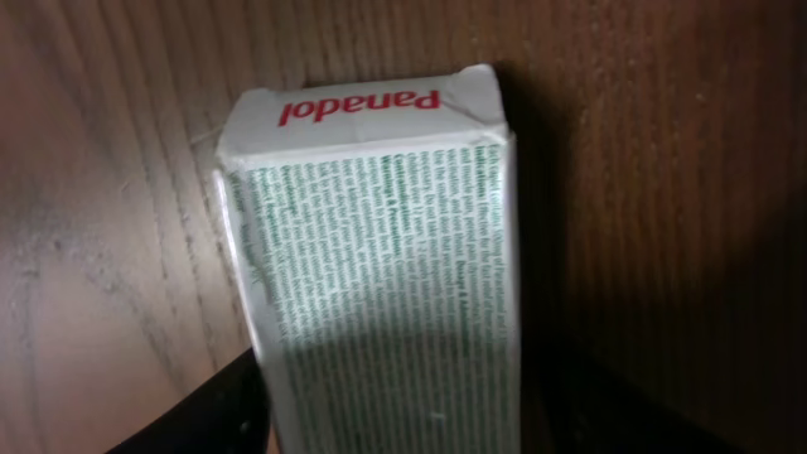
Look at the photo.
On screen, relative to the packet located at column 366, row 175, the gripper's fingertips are lower.
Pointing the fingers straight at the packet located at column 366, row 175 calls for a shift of 0.5 centimetres left and 5.1 centimetres up.
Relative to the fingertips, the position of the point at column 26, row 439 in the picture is lower.
